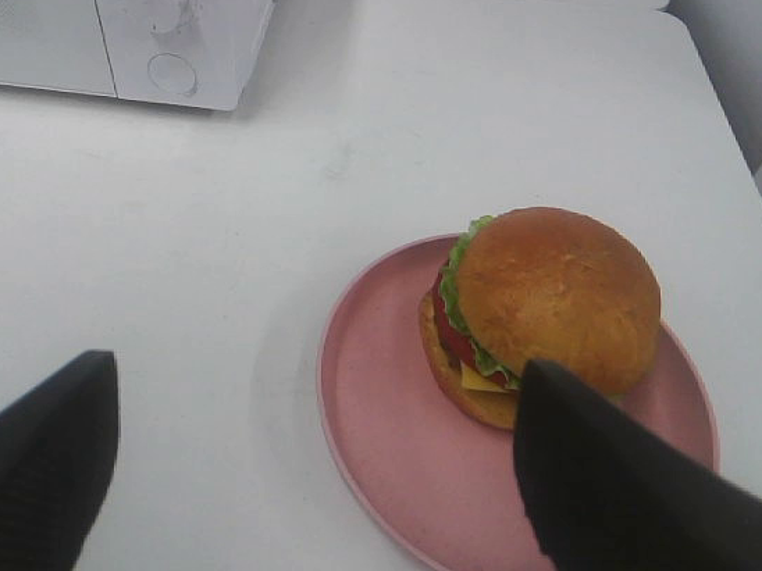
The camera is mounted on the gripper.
- Is the target, the pink plate at (394, 459), left or right of where the fingers are? Return JSON.
- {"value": "right"}
- how much do we shift the wrist sideways to center the fingers on the burger at (554, 299)
Answer in millimetres. Return JSON. Use signs: + is right.
- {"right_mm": 106}
- Which vertical adjustment, up or down in the camera picture, aims the jaws straight at the pink plate at (394, 459)? Return JSON.
- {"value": "down"}
